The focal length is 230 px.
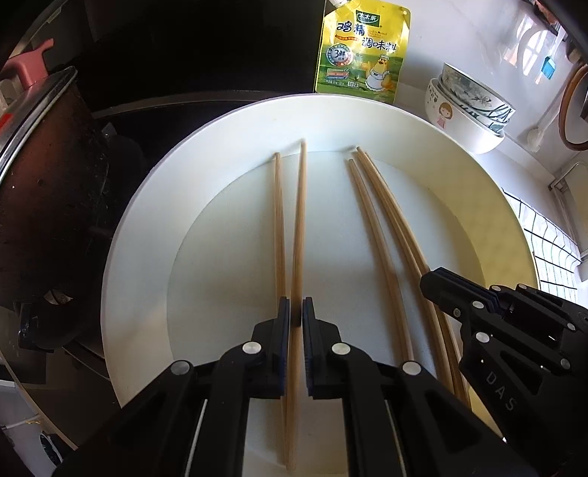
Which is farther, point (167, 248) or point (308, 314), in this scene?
point (167, 248)

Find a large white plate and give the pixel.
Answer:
(145, 228)

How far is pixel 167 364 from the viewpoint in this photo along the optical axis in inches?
4.36

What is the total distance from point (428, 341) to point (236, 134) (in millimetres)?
201

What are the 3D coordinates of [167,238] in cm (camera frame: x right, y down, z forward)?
(-8.4, 0.0, 13.5)

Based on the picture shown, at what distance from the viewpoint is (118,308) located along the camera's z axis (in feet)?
0.281

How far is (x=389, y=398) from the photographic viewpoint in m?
0.061

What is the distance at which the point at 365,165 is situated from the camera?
18.9 centimetres

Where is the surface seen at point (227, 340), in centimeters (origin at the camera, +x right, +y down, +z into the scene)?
(-4.1, 6.3, 12.8)

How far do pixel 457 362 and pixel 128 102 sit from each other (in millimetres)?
550

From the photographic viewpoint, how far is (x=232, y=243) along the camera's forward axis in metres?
0.156

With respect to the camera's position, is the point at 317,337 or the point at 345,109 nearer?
the point at 317,337

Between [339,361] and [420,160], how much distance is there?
0.185 metres

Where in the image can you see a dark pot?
(48, 204)

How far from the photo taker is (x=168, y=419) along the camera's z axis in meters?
0.041

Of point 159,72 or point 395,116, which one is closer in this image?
point 395,116

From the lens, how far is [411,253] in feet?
0.513

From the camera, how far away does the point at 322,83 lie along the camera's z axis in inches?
11.08

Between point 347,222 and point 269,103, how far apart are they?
105mm
